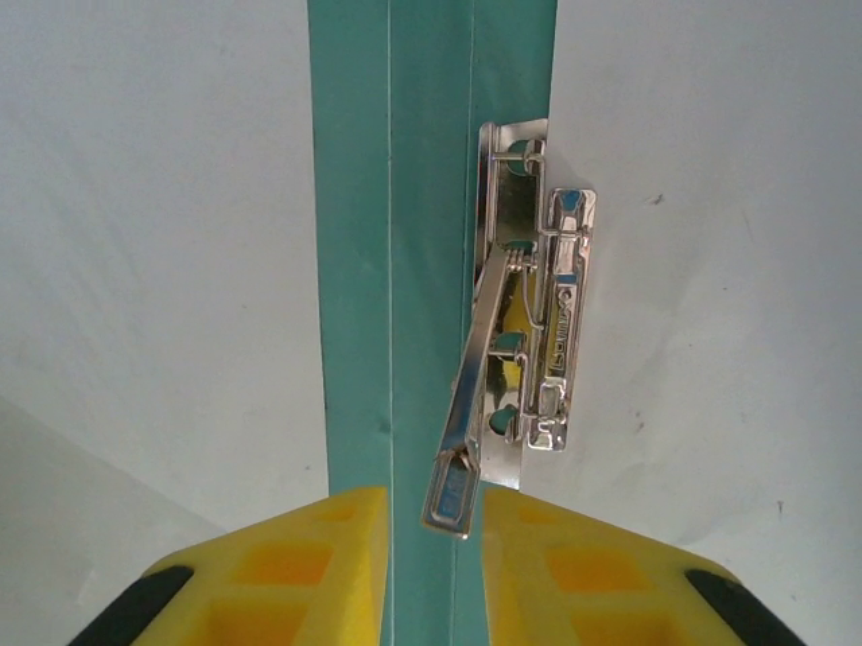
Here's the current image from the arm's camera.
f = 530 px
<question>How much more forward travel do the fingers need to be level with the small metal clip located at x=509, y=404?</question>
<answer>4.8 cm in the pointing direction.</answer>
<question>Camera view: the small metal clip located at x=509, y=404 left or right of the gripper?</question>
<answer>Confirmed: right.</answer>
